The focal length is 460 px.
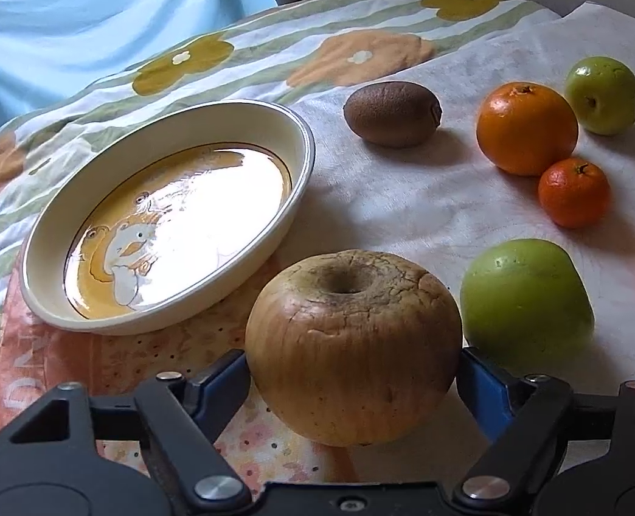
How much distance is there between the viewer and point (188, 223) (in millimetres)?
271

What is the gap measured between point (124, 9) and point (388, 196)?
4.727ft

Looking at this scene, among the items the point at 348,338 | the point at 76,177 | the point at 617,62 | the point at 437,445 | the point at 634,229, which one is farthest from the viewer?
the point at 76,177

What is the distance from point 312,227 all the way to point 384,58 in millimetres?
666

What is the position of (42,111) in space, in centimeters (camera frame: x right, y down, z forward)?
(-72.9, -37.9, 98.7)

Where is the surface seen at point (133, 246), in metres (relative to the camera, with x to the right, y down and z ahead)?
(-0.116, -0.007, 0.269)

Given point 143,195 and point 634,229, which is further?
point 143,195

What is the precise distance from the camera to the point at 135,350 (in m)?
0.218

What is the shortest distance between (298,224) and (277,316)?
129mm

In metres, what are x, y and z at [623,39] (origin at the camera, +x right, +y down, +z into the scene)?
(0.301, -0.221, 0.338)

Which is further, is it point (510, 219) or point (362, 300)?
point (510, 219)

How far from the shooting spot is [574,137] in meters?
0.219

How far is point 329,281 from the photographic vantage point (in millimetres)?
140

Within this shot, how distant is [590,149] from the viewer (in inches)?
9.58

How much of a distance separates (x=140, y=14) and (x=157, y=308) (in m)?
1.471

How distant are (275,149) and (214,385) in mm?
202

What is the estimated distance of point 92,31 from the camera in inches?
48.85

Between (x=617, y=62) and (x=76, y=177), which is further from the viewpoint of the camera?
(x=76, y=177)

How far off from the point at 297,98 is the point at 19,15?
1.138 metres

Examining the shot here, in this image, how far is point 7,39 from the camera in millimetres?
1117

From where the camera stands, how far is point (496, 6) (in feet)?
2.770

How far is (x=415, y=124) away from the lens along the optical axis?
0.878ft

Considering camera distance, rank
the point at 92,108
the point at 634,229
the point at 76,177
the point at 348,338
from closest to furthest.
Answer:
the point at 348,338, the point at 634,229, the point at 76,177, the point at 92,108
